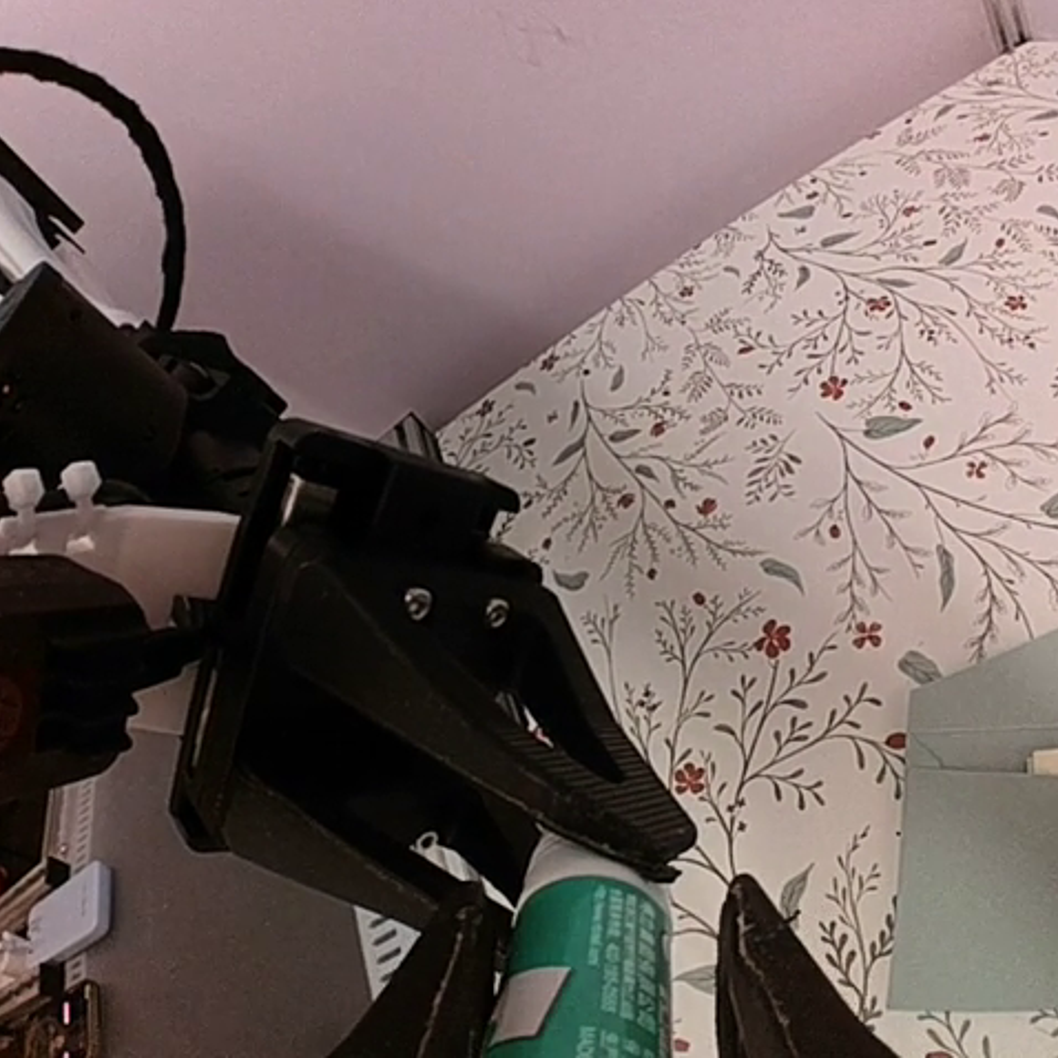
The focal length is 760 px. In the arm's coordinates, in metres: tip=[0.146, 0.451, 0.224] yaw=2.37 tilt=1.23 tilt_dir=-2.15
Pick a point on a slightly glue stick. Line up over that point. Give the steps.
Slightly glue stick: at (585, 992)
Going straight down, the gripper lands at: (601, 907)
Error right in the picture ≈ 0.005 m (measured in the arm's xy plane; from this camera angle, the point appears left of the landing spot)
Error up in the picture ≈ -0.014 m
Picture right, in the arm's axes = (cos(yaw), sin(yaw)) = (cos(2.37), sin(2.37)) = (-0.717, 0.697)
Picture up, in the arm's axes = (-sin(yaw), cos(yaw)) = (-0.697, -0.717)
Move = error right × picture right + error up × picture up = 0.005 × (-0.717, 0.697) + (-0.014) × (-0.697, -0.717) = (0.006, 0.014) m
Target = tip + move = (0.146, 0.451) + (0.006, 0.014) = (0.152, 0.465) m
Length of the move = √(0.006² + 0.014²) = 0.015 m
Lined up to begin with (within 0.02 m)? 0.015 < 0.02, so yes
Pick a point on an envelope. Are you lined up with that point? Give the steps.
Envelope: at (1048, 890)
Going straight down, the gripper lands at: (601, 907)
Error right in the picture ≈ 0.070 m
Error up in the picture ≈ 0.022 m
Picture right, in the arm's axes = (cos(yaw), sin(yaw)) = (cos(2.37), sin(2.37)) = (-0.717, 0.697)
Picture up, in the arm's axes = (-sin(yaw), cos(yaw)) = (-0.697, -0.717)
Move = error right × picture right + error up × picture up = 0.070 × (-0.717, 0.697) + 0.022 × (-0.697, -0.717) = (-0.066, 0.033) m
Target = tip + move = (0.146, 0.451) + (-0.066, 0.033) = (0.080, 0.484) m
Length of the move = √((-0.066)² + 0.033²) = 0.074 m
Lined up (within 0.02 m)? 0.074 ≥ 0.02, so no
